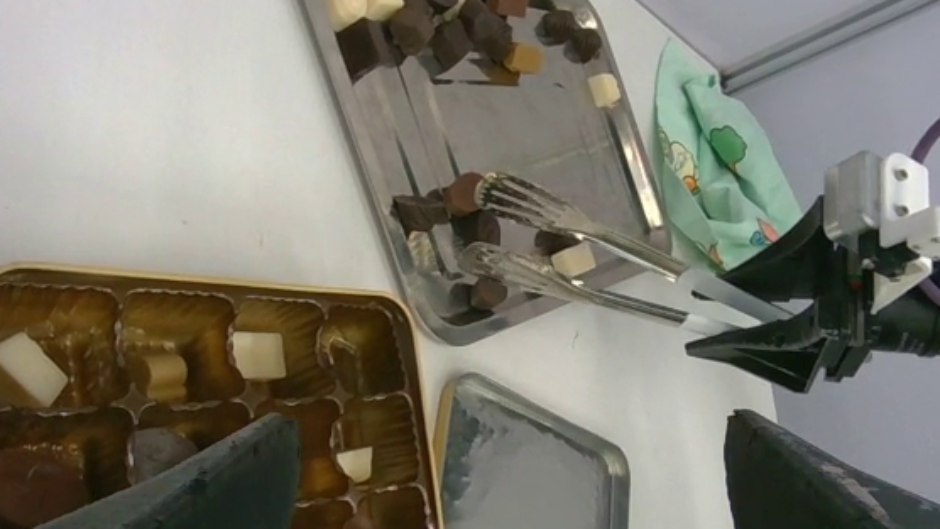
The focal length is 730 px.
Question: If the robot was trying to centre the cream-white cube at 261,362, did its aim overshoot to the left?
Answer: No.

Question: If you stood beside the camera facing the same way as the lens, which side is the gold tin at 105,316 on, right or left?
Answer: Left.

